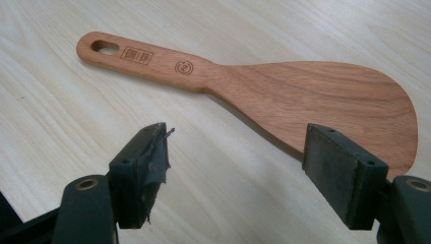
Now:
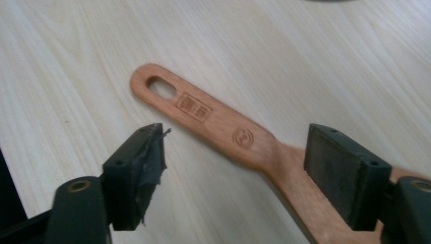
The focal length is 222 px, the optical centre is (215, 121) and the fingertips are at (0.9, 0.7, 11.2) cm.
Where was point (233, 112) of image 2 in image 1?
[171, 51]
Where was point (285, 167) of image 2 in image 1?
[225, 81]
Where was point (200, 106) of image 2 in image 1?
[142, 53]
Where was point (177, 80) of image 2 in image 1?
[118, 39]
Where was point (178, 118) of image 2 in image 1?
[125, 66]
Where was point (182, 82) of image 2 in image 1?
[122, 40]
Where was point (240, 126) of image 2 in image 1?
[179, 59]
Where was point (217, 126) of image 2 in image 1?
[159, 64]
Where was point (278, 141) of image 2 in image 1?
[214, 63]
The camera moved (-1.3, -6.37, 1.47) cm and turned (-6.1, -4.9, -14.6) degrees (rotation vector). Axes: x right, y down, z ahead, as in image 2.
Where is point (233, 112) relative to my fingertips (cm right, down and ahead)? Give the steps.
Match in image 1: (171, 51)
Lens distortion: small
With the camera's turn undone = (171, 51) rotated by (6.1, 4.9, 14.6) degrees = (211, 18)
Parallax in y = 18 - 112 = -94 px
Pixels from centre = 18 - 121 = -103 px
Depth = (focal length × move down - pixels from centre × move ahead) / parallax = (222 × (-6.37) - (-103) × 1.47) / (-94) = (-1414.14 - (-151.41)) / (-94) = -1262.73 / (-94) = 13.4 cm
Right of the camera = (x - centre x) × depth / focal length = (233 - 215) × 13.4 / 222 = 1.1 cm
Down from the camera = (y - centre y) × depth / focal length = (112 - 121) × 13.4 / 222 = -0.5 cm
From the fingertips = (right, down, depth) - fingertips = (1.1, -0.5, 13.4) - (0.9, 0.7, 11.2) = (0.2, -1.2, 2.2) cm
Between the fingers? no
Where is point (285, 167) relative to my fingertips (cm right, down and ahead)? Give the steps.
Match in image 1: (225, 81)
Lens distortion: small
With the camera's turn undone = (225, 81) rotated by (6.1, 4.9, 14.6) degrees = (258, 62)
Parallax in y = 62 - 167 = -105 px
Pixels from centre = 62 - 121 = -59 px
Depth = (focal length × move down - pixels from centre × move ahead) / parallax = (222 × (-6.37) - (-59) × 1.47) / (-105) = (-1414.14 - (-86.73)) / (-105) = -1327.41 / (-105) = 12.6 cm
Right of the camera = (x - centre x) × depth / focal length = (285 - 215) × 12.6 / 222 = 4.0 cm
Down from the camera = (y - centre y) × depth / focal length = (167 - 121) × 12.6 / 222 = 2.6 cm
From the fingertips = (right, down, depth) - fingertips = (4.0, 2.6, 12.6) - (0.9, 0.7, 11.2) = (3.1, 1.9, 1.4) cm
Between the fingers? no
